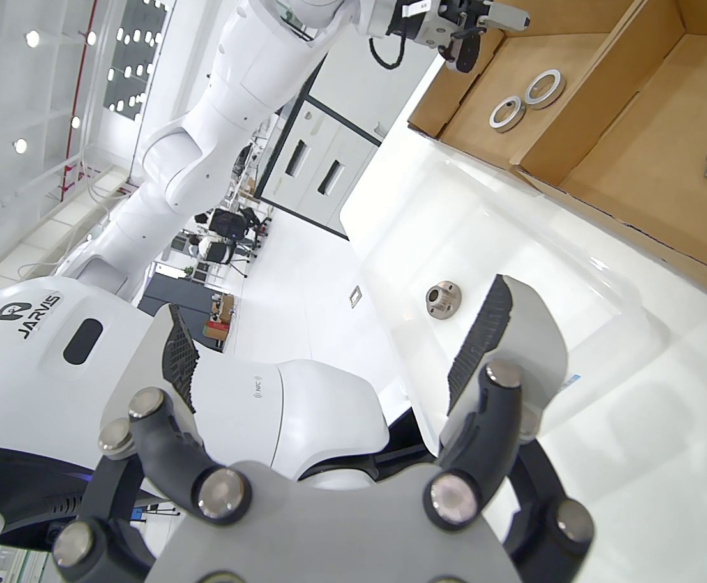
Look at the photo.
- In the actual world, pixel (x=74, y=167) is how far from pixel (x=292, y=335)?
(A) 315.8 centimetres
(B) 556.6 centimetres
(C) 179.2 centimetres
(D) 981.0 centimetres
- (B) 556.6 centimetres
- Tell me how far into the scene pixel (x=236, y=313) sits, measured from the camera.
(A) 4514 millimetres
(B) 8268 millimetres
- (A) 4514 millimetres
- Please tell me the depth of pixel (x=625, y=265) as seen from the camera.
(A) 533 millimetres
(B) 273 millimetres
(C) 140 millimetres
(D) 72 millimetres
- (B) 273 millimetres
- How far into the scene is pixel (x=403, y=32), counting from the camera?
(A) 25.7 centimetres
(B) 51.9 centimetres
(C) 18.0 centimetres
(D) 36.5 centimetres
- (D) 36.5 centimetres
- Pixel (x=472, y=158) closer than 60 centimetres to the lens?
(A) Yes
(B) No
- (A) Yes
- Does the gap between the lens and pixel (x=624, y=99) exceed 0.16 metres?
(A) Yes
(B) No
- (A) Yes
